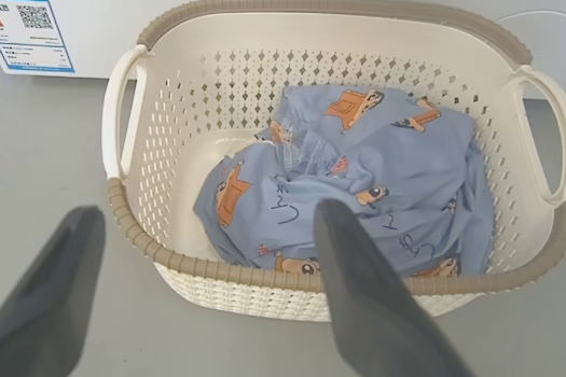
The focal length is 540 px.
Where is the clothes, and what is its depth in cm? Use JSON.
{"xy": [376, 180], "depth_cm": 34.4}
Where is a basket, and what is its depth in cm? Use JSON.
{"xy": [333, 7], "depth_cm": 39.8}
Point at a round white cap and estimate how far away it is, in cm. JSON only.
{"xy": [547, 33], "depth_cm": 42.0}
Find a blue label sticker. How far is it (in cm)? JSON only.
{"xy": [18, 25], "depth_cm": 44.8}
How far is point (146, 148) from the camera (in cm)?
37.3
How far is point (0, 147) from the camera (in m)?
0.48
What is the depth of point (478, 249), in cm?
35.6
